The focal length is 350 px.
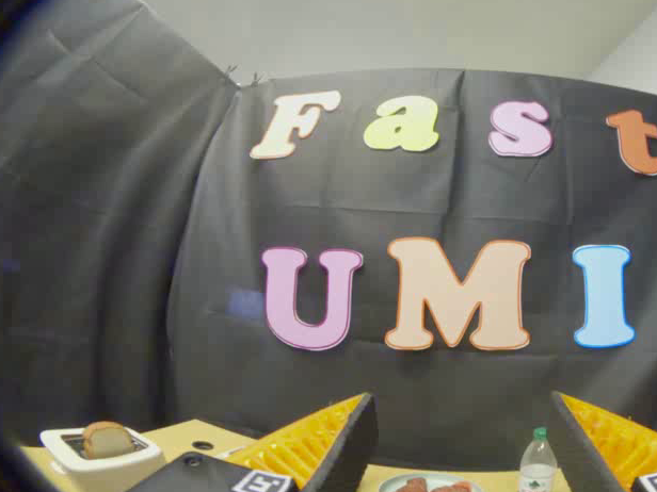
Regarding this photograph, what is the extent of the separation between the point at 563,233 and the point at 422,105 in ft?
1.967

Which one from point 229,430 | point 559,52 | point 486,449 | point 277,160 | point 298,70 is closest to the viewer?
point 486,449

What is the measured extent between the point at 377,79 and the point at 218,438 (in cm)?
130.6

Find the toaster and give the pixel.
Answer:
[101, 457]

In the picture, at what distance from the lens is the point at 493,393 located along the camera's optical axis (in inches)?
26.93

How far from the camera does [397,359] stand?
80.8 centimetres

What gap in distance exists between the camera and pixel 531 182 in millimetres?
768

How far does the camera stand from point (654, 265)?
1.935 ft

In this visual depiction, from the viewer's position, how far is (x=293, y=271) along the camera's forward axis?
0.964 m

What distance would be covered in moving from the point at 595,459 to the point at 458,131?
3.209 ft

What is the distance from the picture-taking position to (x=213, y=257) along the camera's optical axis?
42.30 inches

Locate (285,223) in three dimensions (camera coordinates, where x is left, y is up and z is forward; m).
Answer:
(0.129, 0.075, 1.015)

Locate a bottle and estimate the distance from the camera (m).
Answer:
[537, 472], 0.362 m

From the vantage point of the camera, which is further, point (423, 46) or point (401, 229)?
point (423, 46)

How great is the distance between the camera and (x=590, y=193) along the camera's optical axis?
2.294 ft

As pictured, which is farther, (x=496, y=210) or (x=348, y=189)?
(x=348, y=189)

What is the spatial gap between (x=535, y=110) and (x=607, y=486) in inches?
41.85

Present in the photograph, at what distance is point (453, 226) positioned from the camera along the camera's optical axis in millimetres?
820

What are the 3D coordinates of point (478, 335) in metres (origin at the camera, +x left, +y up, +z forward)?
(-0.336, -0.243, 0.729)
